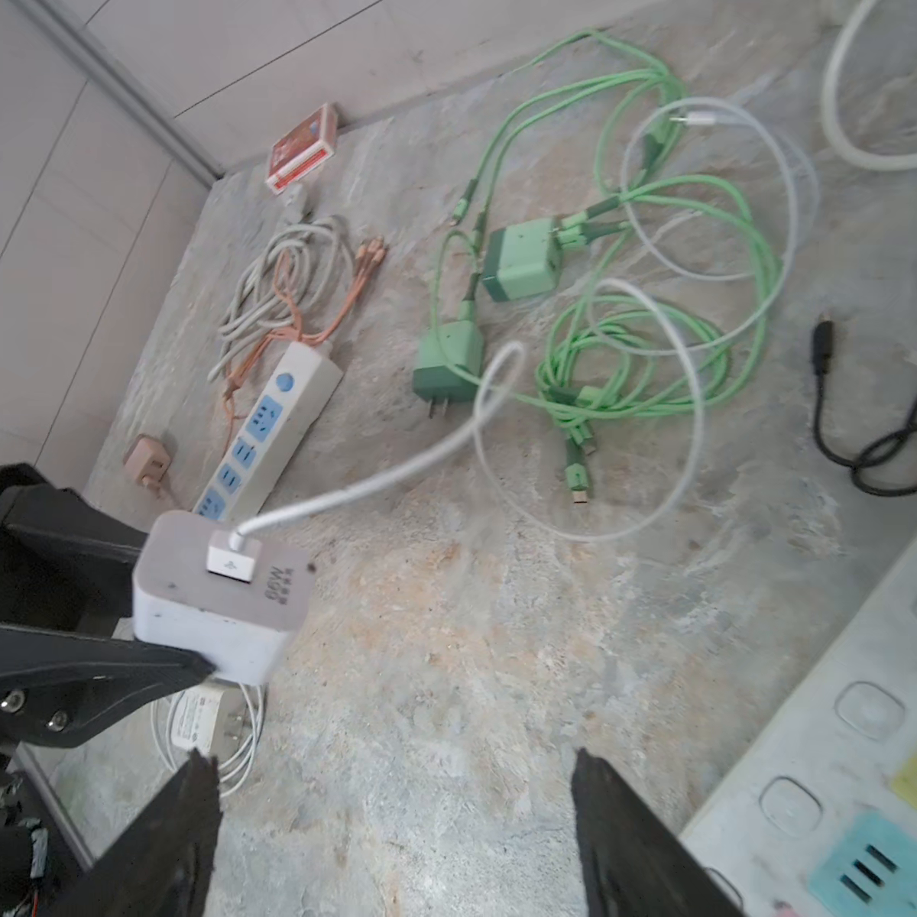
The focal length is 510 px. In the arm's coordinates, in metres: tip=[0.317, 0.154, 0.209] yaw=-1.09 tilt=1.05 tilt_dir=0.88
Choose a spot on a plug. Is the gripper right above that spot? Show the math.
Plug: at (200, 611)
Spot straight below the gripper: (624, 772)
Offset right in the picture ≈ -0.065 m
Offset up in the picture ≈ 0.041 m
Picture right, in the arm's axes = (cos(yaw), sin(yaw)) = (cos(-1.09), sin(-1.09)) = (0.462, -0.887)
Picture up, in the arm's axes = (-sin(yaw), cos(yaw)) = (0.887, 0.462)
Move = offset right · picture right + offset up · picture up = -0.065 · (0.462, -0.887) + 0.041 · (0.887, 0.462) = (0.006, 0.077) m
New position = tip + move = (0.317, 0.154) + (0.006, 0.077) = (0.323, 0.231) m
Length of the move = √(0.006² + 0.077²) = 0.077 m
Lined up (within 0.02 m)? 0.077 ≥ 0.02, so no
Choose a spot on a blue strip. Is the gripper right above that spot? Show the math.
Blue strip: at (263, 426)
Spot straight below the gripper: (624, 772)
Offset right in the picture ≈ -0.236 m
Offset up in the picture ≈ 0.247 m
Picture right, in the arm's axes = (cos(yaw), sin(yaw)) = (cos(-1.09), sin(-1.09)) = (0.462, -0.887)
Picture up, in the arm's axes = (-sin(yaw), cos(yaw)) = (0.887, 0.462)
Move = offset right · picture right + offset up · picture up = -0.236 · (0.462, -0.887) + 0.247 · (0.887, 0.462) = (0.110, 0.323) m
New position = tip + move = (0.317, 0.154) + (0.110, 0.323) = (0.427, 0.477) m
Length of the move = √(0.110² + 0.323²) = 0.341 m
Lined up (within 0.02 m)? 0.341 ≥ 0.02, so no
